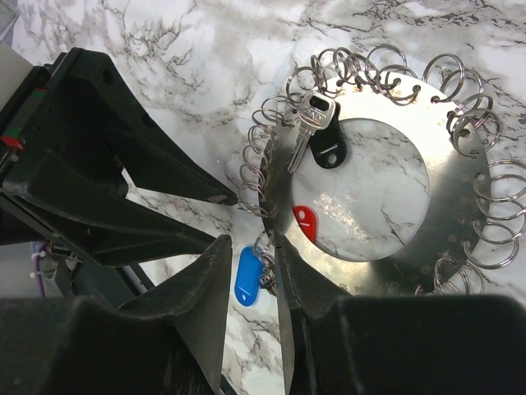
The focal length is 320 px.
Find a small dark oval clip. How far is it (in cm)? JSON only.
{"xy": [327, 144], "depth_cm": 20.0}
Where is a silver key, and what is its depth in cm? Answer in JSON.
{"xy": [315, 118], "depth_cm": 20.5}
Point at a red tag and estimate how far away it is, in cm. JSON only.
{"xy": [306, 217], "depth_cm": 21.7}
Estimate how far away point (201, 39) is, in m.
0.267
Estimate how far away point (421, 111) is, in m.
0.172
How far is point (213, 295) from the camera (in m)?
0.098
